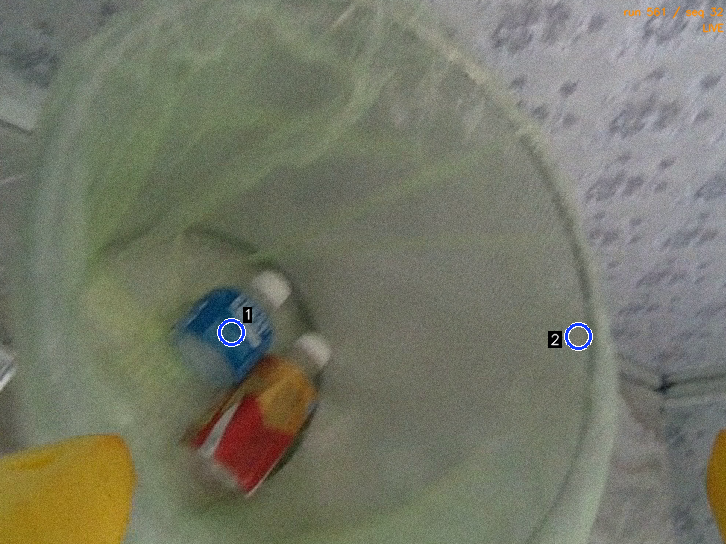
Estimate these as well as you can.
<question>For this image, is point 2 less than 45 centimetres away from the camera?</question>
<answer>yep</answer>
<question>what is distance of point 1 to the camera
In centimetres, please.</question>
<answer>Point 1 sits about 42.9 centimetres away.</answer>
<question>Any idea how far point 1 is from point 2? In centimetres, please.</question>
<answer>Estimated: 24.7 centimetres.</answer>
